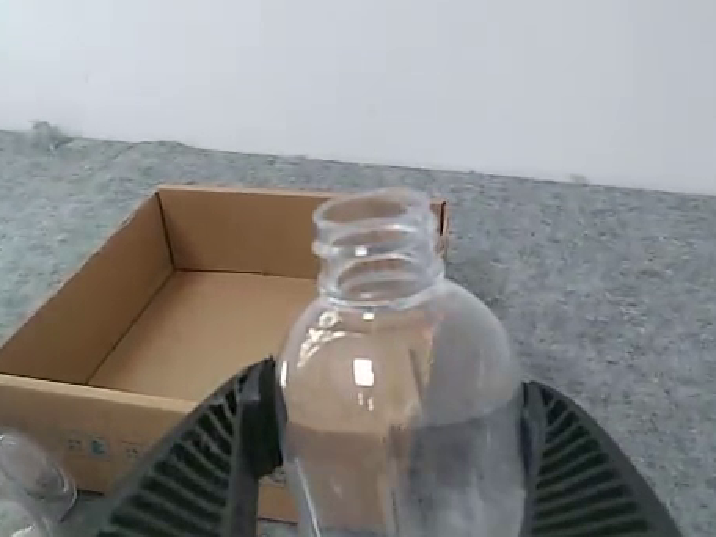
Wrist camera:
Input: Give the 3D distance separating point (523,192) and point (27,126). Answer in inches. Roughly is fine. Leave out the unit.
Output: 15
Input: Distance of point (27,126) from camera < 30 inches? Reply YES or NO.
Output: YES
Input: How far off is point (523,192) from whoever took this picture? Answer in inches. Roughly is fine. Leave out the unit.
Output: 16
Input: Is it the case that point (54,30) lies farther from the camera than point (68,289)? Reply YES or NO.
Output: YES
Input: what depth is point (572,339) at
Answer in inches. Roughly is fine. Leave out the unit.
Output: 12
